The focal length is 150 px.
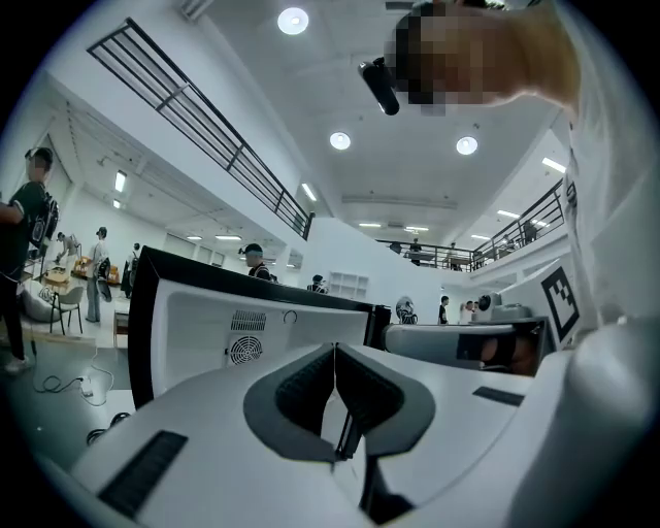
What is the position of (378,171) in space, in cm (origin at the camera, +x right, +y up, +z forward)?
(129.3, 270.1, 392.2)

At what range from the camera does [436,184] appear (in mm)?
3711

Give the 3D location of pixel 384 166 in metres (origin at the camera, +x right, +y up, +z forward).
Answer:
(1.383, 2.738, 3.707)

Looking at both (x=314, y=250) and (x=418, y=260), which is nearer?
(x=314, y=250)

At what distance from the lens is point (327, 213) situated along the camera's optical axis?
215.50 inches

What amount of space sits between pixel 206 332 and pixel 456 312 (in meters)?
5.353

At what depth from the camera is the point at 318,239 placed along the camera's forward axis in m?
4.457

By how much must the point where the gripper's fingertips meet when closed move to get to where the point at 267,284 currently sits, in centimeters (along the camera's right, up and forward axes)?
(-8.2, 3.4, 5.6)

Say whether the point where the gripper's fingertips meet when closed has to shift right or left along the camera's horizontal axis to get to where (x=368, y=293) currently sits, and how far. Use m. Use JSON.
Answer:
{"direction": "right", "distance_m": 0.848}

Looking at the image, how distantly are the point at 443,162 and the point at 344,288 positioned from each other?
4.126 m

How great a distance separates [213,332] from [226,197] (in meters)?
2.741

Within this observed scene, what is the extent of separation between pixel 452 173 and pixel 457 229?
261.1cm

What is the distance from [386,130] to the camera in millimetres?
2717

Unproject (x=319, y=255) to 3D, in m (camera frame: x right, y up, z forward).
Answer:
(-0.392, 0.316, 4.265)

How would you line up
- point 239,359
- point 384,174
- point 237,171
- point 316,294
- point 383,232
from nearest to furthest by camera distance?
point 316,294 → point 239,359 → point 237,171 → point 384,174 → point 383,232

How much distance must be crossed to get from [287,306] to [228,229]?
167.74 inches

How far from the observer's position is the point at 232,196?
2259mm

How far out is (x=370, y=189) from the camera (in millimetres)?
4648

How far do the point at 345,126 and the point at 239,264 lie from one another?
491.5 cm

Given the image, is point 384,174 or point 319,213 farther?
point 319,213

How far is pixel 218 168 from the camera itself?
1.888 metres

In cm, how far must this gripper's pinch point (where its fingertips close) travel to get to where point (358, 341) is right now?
27.6

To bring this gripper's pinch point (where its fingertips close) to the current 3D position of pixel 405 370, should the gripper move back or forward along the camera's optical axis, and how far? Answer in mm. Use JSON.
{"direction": "back", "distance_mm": 45}

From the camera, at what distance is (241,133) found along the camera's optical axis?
2.100 m

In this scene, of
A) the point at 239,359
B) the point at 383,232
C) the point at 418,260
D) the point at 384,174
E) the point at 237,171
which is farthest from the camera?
the point at 383,232

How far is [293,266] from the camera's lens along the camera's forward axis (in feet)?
14.255

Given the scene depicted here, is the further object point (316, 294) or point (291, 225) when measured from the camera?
point (291, 225)
